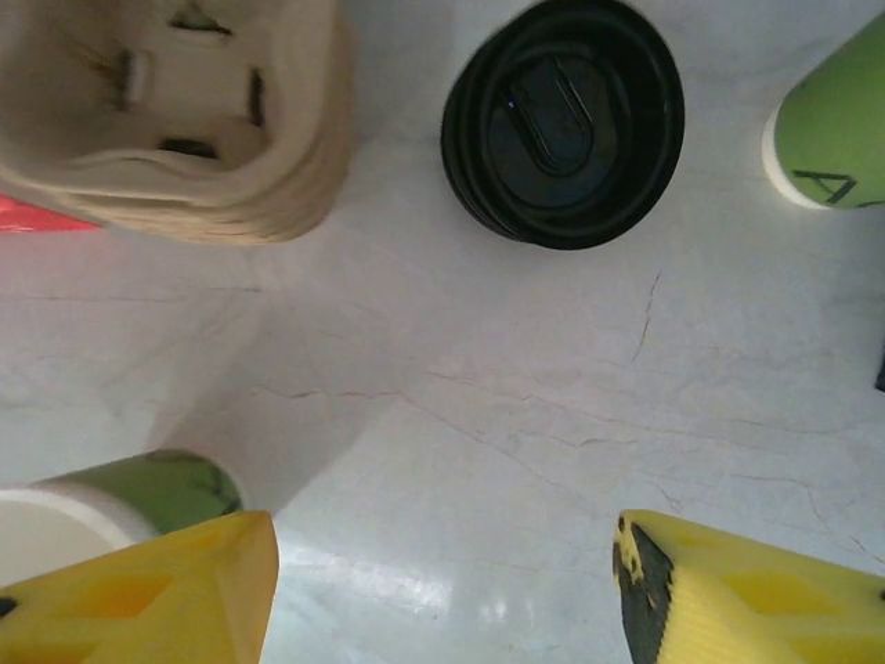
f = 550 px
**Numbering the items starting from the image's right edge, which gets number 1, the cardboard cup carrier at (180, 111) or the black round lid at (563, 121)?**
the black round lid

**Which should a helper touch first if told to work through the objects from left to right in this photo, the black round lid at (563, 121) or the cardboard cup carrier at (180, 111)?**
the cardboard cup carrier

